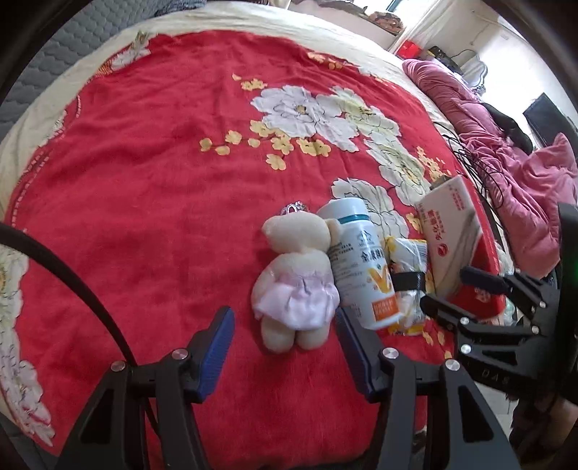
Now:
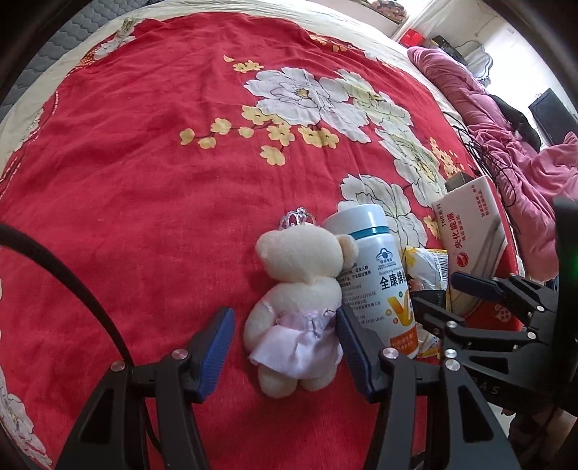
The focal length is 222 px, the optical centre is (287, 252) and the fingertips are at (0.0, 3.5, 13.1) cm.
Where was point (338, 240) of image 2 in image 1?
[326, 222]
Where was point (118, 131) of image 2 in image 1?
[146, 136]
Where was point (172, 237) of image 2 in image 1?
[197, 221]
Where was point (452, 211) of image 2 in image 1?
[431, 208]
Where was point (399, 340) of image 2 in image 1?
[379, 303]
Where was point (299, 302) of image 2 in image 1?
[294, 266]
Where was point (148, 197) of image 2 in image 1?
[177, 191]
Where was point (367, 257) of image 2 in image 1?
[350, 237]
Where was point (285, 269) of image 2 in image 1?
[284, 242]
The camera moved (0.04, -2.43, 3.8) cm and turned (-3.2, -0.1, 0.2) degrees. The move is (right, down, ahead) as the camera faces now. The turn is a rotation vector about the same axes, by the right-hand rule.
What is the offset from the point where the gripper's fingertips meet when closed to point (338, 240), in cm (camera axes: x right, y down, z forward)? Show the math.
Match in image 1: (326, 222)
Lens distortion: small
With the camera's turn undone = (326, 222) rotated by (3.2, 0.1, -0.2) degrees = (327, 209)
Shift in y = 209 − 240 = -31 px
Pixels from centre = 209 − 252 = -43 px
Depth = (focal length × move down − pixels from centre × move ahead) / shift = (222 × (-2.43) − (-43) × 3.8) / (-31) = (-539.46 − (-163.4)) / (-31) = -376.06 / (-31) = 12.1 cm
Right of the camera = (x − centre x) × depth / focal length = (338 − 287) × 12.1 / 222 = 2.8 cm
Down from the camera = (y − centre y) × depth / focal length = (240 − 252) × 12.1 / 222 = -0.7 cm
Offset = (right, down, depth) − fingertips = (2.8, -0.7, 12.1) − (0.0, 3.5, 13.1) = (2.8, -4.2, -1.0) cm
Between the fingers? no
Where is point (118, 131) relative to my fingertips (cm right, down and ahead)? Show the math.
Match in image 1: (146, 136)
Lens distortion: too large to triangulate
Depth ≈ 13.2 cm
Right of the camera ≈ -15.0 cm
Down from the camera ≈ -10.8 cm
Offset = (right, down, depth) − fingertips = (-15.0, -10.8, 13.2) − (0.0, 3.5, 13.1) = (-15.0, -14.3, 0.1) cm
Between the fingers? no
